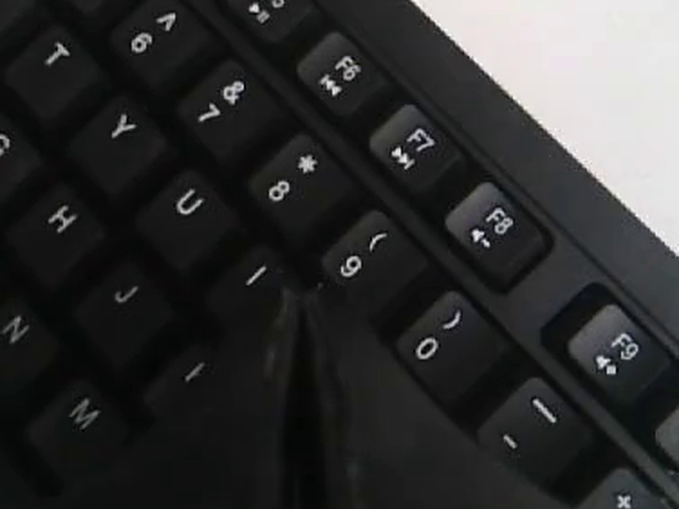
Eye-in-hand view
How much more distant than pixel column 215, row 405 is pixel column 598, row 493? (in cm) 7.0 centimeters
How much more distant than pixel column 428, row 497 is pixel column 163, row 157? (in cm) 8.9 centimeters
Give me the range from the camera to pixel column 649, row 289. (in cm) 15.7 centimeters
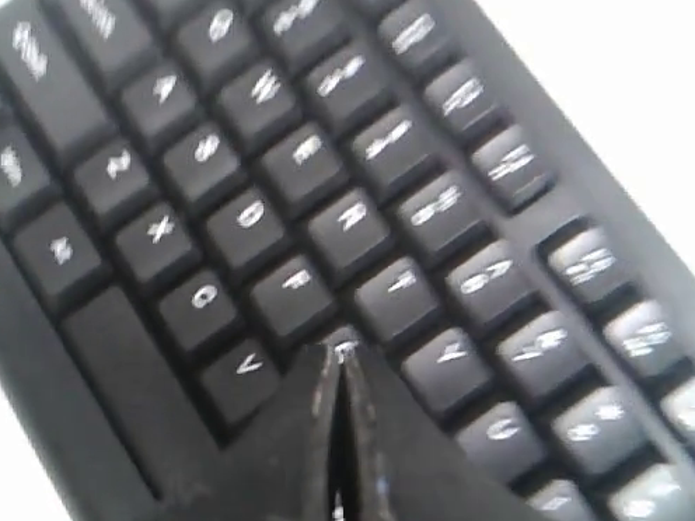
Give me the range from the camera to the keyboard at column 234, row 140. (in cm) 16.2 centimeters
